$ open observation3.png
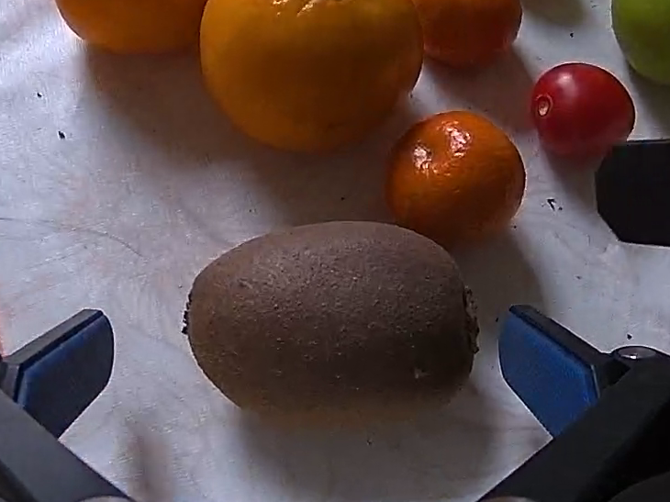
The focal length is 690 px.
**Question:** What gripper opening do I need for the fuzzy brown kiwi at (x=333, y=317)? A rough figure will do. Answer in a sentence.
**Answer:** To grasp the fuzzy brown kiwi at (x=333, y=317), the gripper must open about 4 centimetres.

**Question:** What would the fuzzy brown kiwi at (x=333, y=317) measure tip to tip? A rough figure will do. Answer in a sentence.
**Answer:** The longest measurement of the fuzzy brown kiwi at (x=333, y=317) is around 6 centimetres.

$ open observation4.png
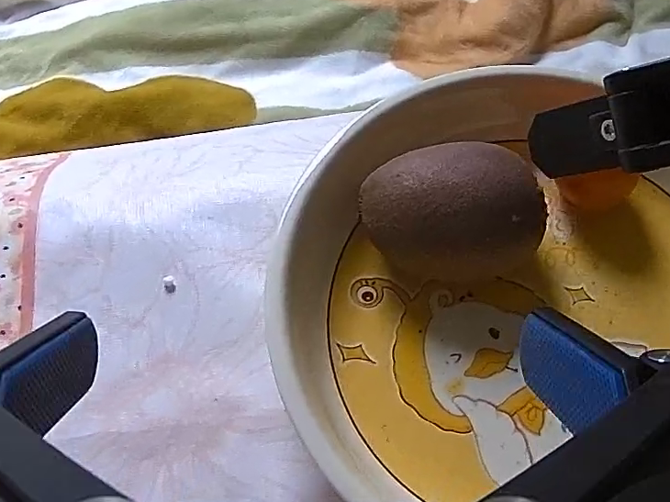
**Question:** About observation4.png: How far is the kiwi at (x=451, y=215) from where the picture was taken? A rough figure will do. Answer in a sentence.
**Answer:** The kiwi at (x=451, y=215) appears at a camera distance of 22 centimetres.

